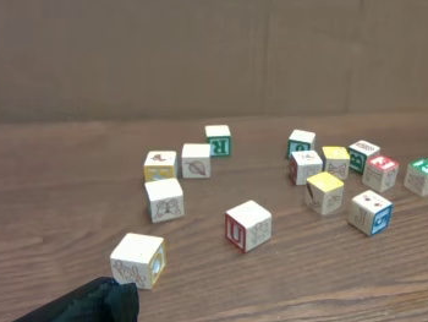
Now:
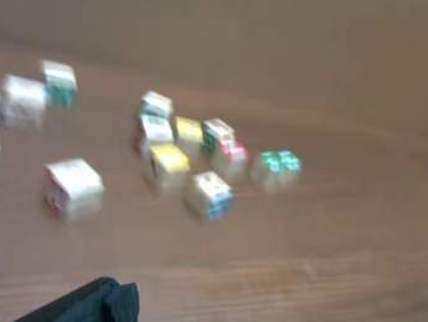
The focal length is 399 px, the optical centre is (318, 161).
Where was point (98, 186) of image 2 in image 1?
[268, 220]
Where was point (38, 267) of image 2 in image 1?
[236, 301]
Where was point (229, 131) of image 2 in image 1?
[375, 150]
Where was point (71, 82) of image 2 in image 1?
[228, 137]
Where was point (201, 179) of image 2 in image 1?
[360, 200]
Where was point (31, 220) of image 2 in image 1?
[222, 261]
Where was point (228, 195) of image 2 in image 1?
[389, 210]
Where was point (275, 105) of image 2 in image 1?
[412, 114]
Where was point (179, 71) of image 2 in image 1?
[313, 105]
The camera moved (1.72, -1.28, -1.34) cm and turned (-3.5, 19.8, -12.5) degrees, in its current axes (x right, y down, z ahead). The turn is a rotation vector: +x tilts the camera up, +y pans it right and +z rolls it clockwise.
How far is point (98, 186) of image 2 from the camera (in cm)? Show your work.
In image 1: (268, 220)
Lens distortion: small
With the camera's turn undone = (268, 220) rotated by (3.5, -19.8, 12.5) degrees = (106, 171)
Parallax in y = 171 − 186 = -15 px
Pixels from centre = 171 − 161 = 10 px
Depth = (focal length × move down − pixels from centre × move ahead) / parallax = (399 × (-1.28) − 10 × (-1.34)) / (-15) = (-510.72 − (-13.4)) / (-15) = -497.32 / (-15) = 33.2 cm
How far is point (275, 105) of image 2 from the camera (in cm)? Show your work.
In image 1: (412, 114)
Lens distortion: small
With the camera's turn undone = (412, 114) rotated by (3.5, -19.8, 12.5) degrees = (284, 97)
Parallax in x = 284 − 275 = 9 px, too small to triangulate
Depth ≈ 73.2 cm
